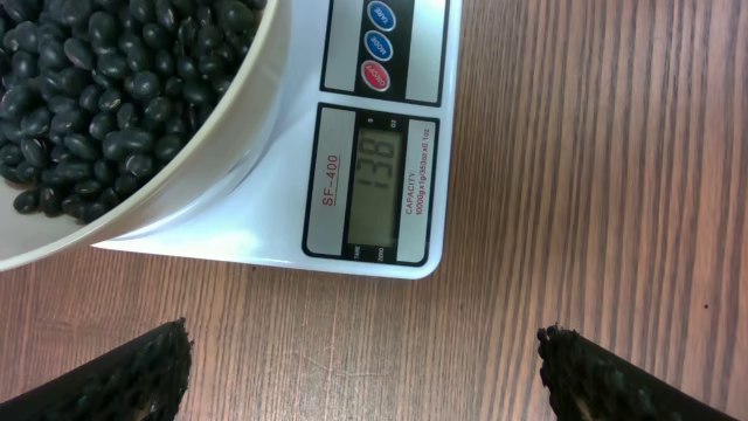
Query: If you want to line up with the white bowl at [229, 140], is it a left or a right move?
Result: left
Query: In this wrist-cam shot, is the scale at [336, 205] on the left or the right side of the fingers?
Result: left
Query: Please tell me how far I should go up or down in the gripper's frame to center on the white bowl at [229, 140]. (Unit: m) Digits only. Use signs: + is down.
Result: -0.045
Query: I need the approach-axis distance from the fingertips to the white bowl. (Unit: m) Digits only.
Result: 0.028
